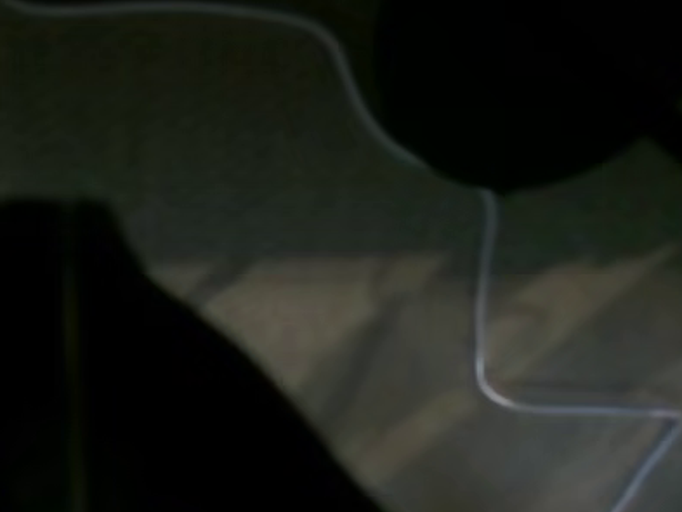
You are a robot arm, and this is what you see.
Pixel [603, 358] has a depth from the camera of eighty-eight centimetres.
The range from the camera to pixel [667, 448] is ninety-six centimetres.
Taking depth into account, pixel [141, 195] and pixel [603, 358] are forty-three centimetres apart.
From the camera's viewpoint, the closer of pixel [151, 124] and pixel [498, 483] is pixel [151, 124].
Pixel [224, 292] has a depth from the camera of seventy-two centimetres.
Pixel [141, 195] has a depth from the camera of sixty-five centimetres.
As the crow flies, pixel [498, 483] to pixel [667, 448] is fifteen centimetres.
